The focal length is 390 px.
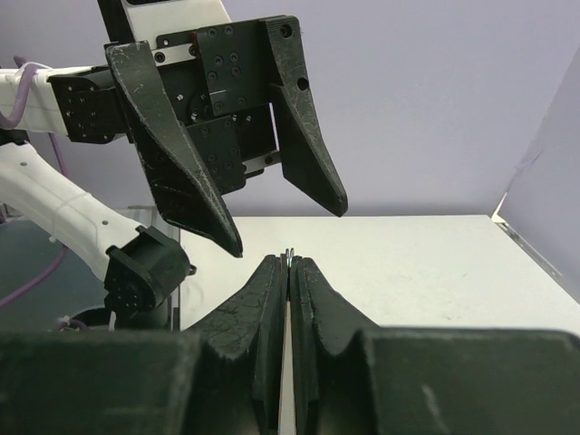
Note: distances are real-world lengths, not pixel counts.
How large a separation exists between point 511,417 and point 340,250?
2.328 ft

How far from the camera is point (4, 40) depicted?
1.871ft

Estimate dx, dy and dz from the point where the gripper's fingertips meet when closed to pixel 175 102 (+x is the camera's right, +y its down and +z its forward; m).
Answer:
(-0.064, -0.083, 0.073)

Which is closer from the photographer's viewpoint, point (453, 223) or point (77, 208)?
point (77, 208)

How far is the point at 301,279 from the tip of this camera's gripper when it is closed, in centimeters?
3.3

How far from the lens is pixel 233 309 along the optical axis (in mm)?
92

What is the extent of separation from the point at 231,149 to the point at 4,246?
21.77 inches

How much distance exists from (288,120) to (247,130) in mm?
41

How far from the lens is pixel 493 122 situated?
796 millimetres

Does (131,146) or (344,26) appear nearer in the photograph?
(344,26)

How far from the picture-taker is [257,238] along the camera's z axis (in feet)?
2.404

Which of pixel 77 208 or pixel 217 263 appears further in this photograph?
pixel 217 263

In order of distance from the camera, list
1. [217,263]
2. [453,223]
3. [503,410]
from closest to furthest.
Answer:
1. [503,410]
2. [217,263]
3. [453,223]

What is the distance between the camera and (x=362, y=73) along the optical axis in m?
0.679

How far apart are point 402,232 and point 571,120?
0.393 metres

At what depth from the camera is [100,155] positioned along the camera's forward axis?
2.204 ft

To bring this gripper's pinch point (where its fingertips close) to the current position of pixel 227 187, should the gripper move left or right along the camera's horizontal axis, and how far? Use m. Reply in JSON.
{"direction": "left", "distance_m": 0.040}

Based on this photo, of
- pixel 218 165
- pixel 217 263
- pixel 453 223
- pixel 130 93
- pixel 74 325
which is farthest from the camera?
pixel 453 223

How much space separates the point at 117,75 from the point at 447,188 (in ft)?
2.671

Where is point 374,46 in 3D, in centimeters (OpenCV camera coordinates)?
(14.2, -28.6, 65.4)

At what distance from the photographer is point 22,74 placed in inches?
13.93

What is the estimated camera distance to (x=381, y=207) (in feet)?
2.848

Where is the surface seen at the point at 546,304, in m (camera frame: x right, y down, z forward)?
(0.463, 0.157, 0.698)

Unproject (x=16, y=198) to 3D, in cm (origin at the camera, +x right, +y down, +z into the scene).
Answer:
(-31.6, -2.2, 45.6)

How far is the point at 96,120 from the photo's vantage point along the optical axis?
32.4 cm

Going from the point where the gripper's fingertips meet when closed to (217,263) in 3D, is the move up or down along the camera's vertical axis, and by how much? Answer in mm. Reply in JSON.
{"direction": "down", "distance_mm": 58}

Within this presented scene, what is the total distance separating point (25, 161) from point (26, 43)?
23.6 cm
